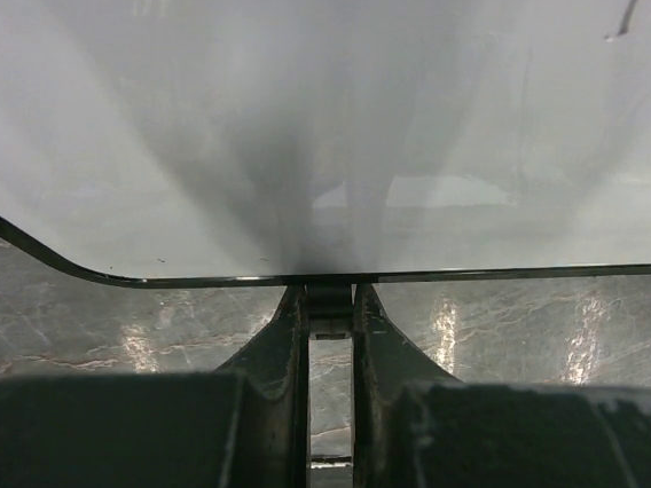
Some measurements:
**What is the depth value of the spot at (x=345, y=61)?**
Its depth is about 7.4 cm.

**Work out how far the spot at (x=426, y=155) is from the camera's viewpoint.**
Somewhere near 9.1 cm.

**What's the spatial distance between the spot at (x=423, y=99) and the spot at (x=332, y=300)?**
Estimated: 6.6 cm.

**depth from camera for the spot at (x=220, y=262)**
About 12.8 cm from the camera.

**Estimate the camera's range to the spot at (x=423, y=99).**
Looks like 8.0 cm.

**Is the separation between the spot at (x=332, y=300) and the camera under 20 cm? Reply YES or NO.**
YES

